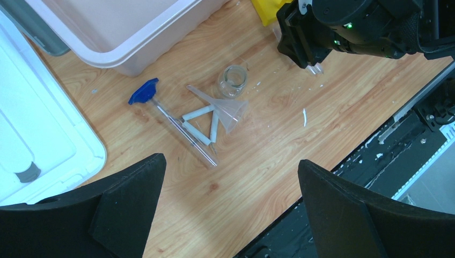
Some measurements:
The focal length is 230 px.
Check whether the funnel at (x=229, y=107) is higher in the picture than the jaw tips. yes
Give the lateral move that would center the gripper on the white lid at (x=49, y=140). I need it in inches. 10.9 left
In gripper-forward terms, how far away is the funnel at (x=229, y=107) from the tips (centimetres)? 18.9
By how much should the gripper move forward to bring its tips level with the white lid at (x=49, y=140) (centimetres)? 12.5
